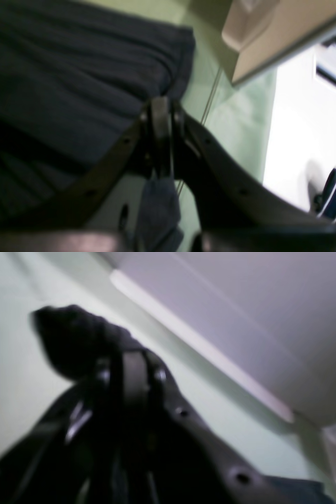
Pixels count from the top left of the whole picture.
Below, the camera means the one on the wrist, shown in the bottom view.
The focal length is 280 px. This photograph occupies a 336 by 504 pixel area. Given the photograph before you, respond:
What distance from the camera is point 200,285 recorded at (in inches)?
23.08

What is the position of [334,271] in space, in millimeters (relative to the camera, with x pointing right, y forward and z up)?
(283, 539, 183)

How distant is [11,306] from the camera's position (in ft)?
1.158

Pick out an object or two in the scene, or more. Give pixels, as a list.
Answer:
- t-shirt (71, 338)

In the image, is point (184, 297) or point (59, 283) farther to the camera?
point (184, 297)

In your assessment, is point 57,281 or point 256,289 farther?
point 256,289

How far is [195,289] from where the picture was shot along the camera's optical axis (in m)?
0.594

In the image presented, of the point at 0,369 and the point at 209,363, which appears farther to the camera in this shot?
the point at 209,363

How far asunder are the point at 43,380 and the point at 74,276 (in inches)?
9.36

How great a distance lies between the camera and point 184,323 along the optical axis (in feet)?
2.084

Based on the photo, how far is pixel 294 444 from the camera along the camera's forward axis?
25.28 inches

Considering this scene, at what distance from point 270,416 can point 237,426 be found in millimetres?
140

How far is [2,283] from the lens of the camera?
14.30 inches

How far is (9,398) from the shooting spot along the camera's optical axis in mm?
285

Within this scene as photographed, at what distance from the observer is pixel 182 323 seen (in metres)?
0.631

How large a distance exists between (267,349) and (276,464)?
24.9cm

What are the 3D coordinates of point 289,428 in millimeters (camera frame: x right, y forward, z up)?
(265, 671, -114)

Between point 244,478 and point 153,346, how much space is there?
0.456 m
